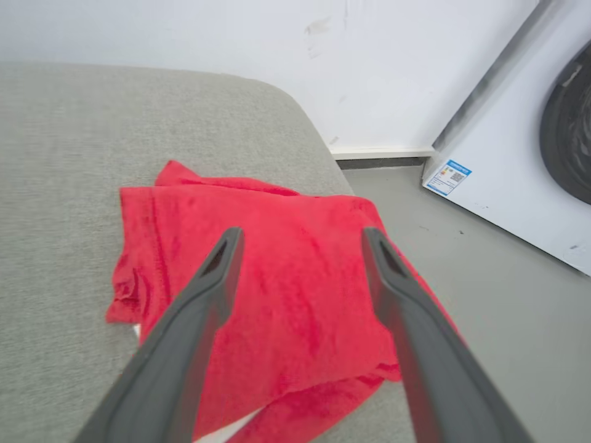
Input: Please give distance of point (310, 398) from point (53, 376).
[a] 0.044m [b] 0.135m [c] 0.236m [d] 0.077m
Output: b
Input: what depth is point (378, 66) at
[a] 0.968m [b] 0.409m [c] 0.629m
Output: c
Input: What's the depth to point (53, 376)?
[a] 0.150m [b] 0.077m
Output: a
